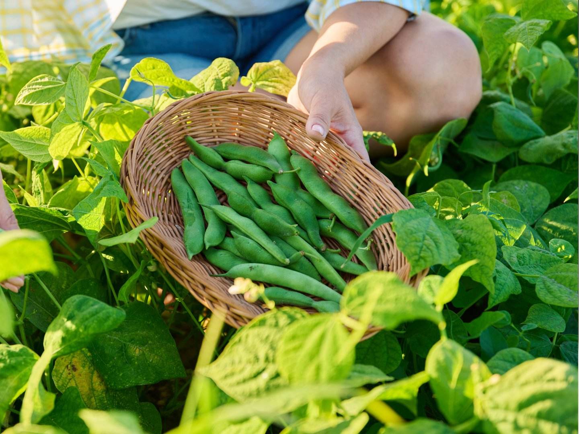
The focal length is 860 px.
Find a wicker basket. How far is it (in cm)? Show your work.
Location: (257, 132)
Edges: (123, 171), (410, 204)
Size in the image = √((410 - 123)² + (204 - 171)²) = 289 px
True size ≈ 32.1 cm
Distance from the camera = focal length × true size / size in the image = 860 × 32.1 / 289 = 95.5 cm
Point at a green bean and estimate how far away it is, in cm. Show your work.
Location: (283, 279)
Edges: (217, 274), (339, 294)
Size in the image = √((339 - 217)² + (294 - 274)²) = 124 px
True size ≈ 12.1 cm
Distance from the camera = focal length × true size / size in the image = 860 × 12.1 / 124 = 83.9 cm
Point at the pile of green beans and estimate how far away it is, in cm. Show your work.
Location: (269, 221)
Edges: (182, 162), (360, 273)
Size in the image = √((360 - 182)² + (273 - 162)²) = 210 px
True size ≈ 22.6 cm
Distance from the camera = focal length × true size / size in the image = 860 × 22.6 / 210 = 92.6 cm
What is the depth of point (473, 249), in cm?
80.8
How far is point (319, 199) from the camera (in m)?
0.95
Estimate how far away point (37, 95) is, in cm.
94.0
